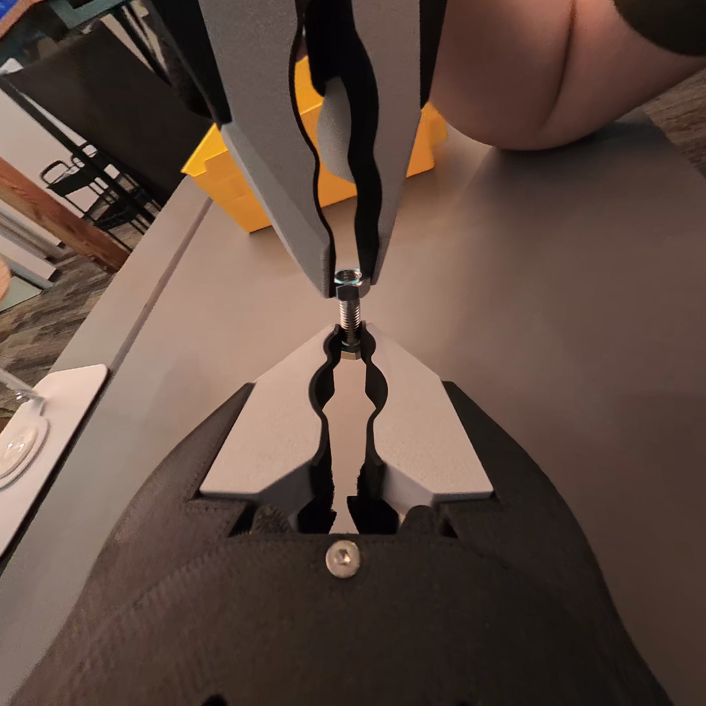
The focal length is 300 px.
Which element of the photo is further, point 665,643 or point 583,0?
point 583,0

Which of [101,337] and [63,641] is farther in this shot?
[101,337]

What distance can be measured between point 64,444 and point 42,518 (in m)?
0.075

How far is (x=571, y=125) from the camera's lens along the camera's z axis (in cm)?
24.3

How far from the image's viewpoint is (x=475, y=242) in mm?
257

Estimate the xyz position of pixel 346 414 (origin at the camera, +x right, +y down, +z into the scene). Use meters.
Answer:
(-0.005, 0.045, 0.218)

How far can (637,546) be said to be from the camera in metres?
0.130

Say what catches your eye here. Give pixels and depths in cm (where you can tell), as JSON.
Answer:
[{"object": "clear dome", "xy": [16, 447]}, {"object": "steel nut", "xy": [348, 281], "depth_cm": 12.7}, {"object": "yellow bin", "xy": [419, 153]}, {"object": "small steel bolt", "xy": [348, 318], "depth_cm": 13.6}, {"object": "grey table", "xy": [554, 362], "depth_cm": 18.2}]

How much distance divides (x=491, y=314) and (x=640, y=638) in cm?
17.2

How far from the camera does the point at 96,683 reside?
3.8 cm

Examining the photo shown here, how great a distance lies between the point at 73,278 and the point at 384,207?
4.148 m

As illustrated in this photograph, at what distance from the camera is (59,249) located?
363.8cm

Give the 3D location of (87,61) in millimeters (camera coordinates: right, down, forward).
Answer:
(-678, -746, 757)

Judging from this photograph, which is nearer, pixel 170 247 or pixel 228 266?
pixel 228 266

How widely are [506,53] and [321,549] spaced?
30.4 centimetres

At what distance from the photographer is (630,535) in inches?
5.19

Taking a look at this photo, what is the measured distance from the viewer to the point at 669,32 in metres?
0.176

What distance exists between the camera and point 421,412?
8.4 cm
